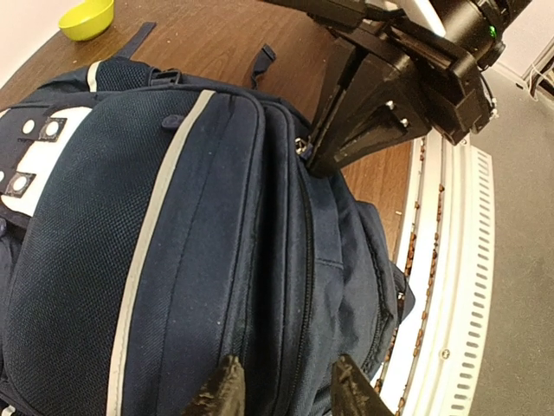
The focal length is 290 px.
How far off is the slotted white rail near column 450, row 287 from whoever took this picture, in mm? Number only.
=> 262
From this vantage point, how far off is the spot at column 526, row 279, in mm? Number only.
=> 271
How much distance separates the camera from the spot at column 196, row 273, in mm? Number only.
=> 128
